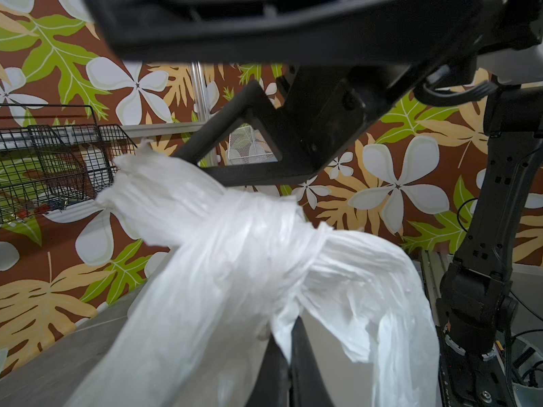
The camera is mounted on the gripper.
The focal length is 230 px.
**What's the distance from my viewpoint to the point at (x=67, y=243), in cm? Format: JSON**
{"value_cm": 55}

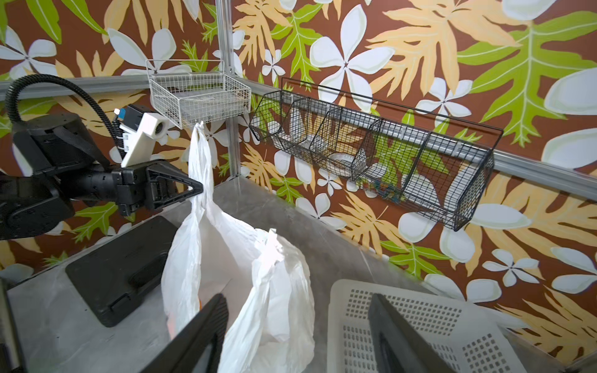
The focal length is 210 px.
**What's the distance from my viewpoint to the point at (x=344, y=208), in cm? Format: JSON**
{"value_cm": 74}

